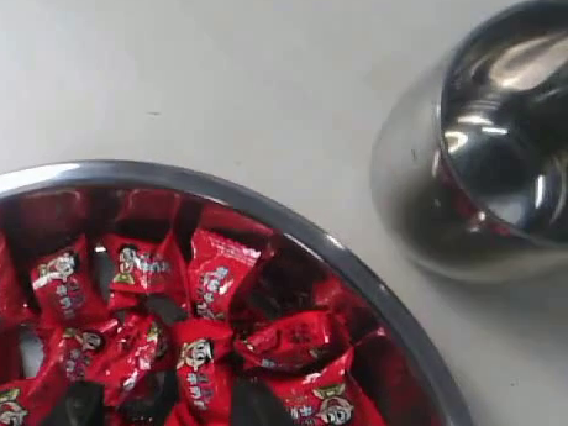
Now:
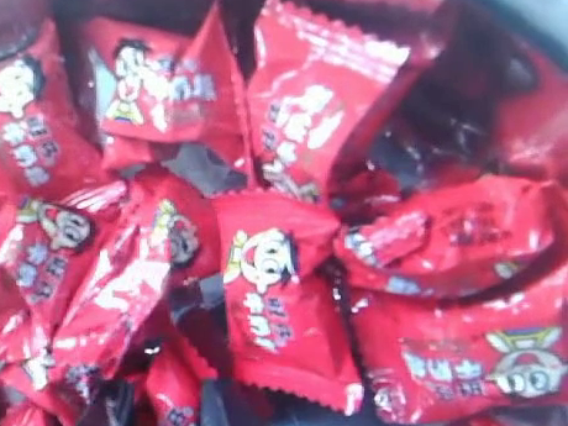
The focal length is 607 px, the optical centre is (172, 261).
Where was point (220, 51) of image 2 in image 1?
[174, 250]
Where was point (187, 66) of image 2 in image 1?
[158, 257]
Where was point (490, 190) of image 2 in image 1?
[305, 317]
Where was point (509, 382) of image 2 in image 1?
[327, 417]
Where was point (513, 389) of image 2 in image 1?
[329, 421]
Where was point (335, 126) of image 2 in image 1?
[230, 285]
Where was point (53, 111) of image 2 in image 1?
[83, 279]
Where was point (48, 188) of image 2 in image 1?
[75, 321]
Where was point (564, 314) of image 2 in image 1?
[345, 377]
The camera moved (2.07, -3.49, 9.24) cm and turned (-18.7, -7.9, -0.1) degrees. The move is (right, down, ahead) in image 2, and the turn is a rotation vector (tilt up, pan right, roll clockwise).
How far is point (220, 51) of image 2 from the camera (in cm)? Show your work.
Match in image 1: (174, 250)
Lens distortion: small
With the camera's turn undone = (174, 250) rotated by (18.7, 7.9, 0.1) degrees = (262, 42)
Shift in x = 262 - 220 = 42 px
Pixels from centre = 262 - 172 = 90 px
Depth = (focal length * move right - pixels from centre * move ahead) / shift = (607 * 2.07 - 90 * 9.24) / 42 = (1256.49 - 831.6) / 42 = 424.89 / 42 = 10.1 cm
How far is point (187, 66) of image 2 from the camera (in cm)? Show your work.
Match in image 1: (158, 257)
Lens distortion: small
With the camera's turn undone = (158, 257) rotated by (18.7, 7.9, 0.1) degrees = (245, 50)
Shift in x = 245 - 187 = 58 px
Pixels from centre = 245 - 172 = 73 px
Depth = (focal length * move right - pixels from centre * move ahead) / shift = (607 * 2.07 - 73 * 9.24) / 58 = (1256.49 - 674.52) / 58 = 581.97 / 58 = 10.0 cm
